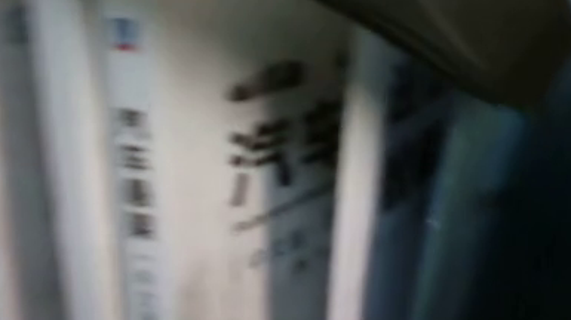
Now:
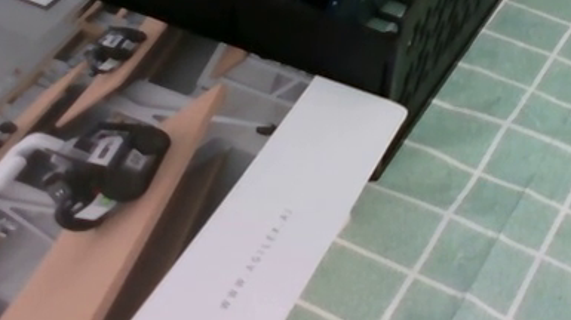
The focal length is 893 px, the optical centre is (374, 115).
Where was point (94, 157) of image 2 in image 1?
out of view
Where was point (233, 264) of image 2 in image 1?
out of view
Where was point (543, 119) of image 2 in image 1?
out of view
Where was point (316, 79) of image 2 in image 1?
out of view
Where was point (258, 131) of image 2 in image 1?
out of view
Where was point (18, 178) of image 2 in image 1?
out of view
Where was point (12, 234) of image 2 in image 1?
out of view
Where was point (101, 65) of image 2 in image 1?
out of view
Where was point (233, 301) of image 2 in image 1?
out of view
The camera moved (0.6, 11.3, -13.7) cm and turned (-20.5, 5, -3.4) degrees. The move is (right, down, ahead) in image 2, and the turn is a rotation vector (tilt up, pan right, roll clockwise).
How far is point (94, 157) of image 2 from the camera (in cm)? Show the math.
In image 1: out of view, so can't triangulate
Depth ≈ 37.4 cm
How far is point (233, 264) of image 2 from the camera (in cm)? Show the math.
In image 1: out of view, so can't triangulate
Depth ≈ 33.7 cm
